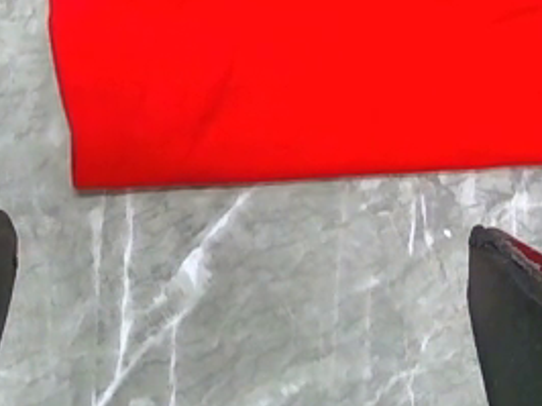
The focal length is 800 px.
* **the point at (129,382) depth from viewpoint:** 30.7 cm
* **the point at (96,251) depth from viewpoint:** 31.6 cm
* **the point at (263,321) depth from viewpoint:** 33.1 cm
